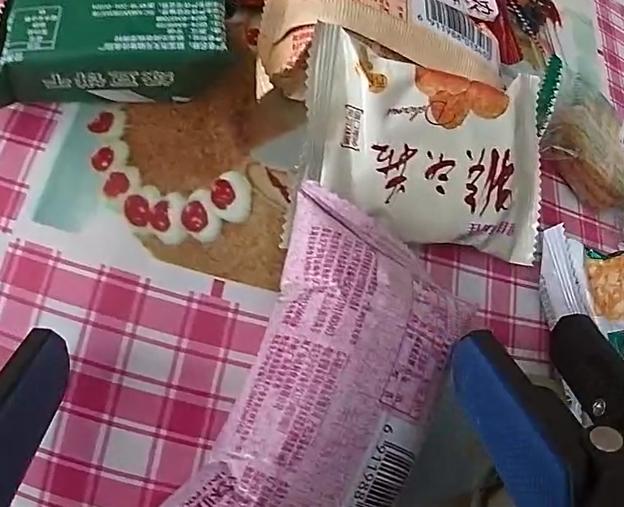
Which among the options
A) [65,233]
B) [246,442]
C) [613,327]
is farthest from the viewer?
[613,327]

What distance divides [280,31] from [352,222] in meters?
0.066

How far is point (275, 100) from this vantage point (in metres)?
0.166

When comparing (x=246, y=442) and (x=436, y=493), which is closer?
(x=246, y=442)

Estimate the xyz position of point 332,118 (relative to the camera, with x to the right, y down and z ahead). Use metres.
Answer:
(0.006, -0.038, 0.136)

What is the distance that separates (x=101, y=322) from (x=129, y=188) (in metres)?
0.041

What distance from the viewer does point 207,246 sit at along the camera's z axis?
0.471 ft

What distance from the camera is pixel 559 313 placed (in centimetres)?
15.9

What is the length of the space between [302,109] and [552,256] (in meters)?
0.103

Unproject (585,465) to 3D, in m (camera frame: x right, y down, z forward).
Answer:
(0.048, 0.037, 0.072)

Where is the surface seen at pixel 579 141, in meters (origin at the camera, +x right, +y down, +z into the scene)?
(0.113, -0.043, 0.184)

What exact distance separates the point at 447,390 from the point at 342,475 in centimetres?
6.5

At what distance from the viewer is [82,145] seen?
0.457ft

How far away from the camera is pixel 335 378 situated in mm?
105

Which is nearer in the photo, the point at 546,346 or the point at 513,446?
the point at 513,446

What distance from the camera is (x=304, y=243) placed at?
0.121 metres

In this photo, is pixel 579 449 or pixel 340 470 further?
pixel 340 470

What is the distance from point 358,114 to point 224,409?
0.090m

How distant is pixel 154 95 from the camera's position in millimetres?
145

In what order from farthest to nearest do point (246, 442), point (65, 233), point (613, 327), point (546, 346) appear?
1. point (546, 346)
2. point (613, 327)
3. point (65, 233)
4. point (246, 442)

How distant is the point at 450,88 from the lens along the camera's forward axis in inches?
5.44

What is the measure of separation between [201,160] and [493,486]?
5.73 inches

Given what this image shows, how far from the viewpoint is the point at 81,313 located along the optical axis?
126 millimetres
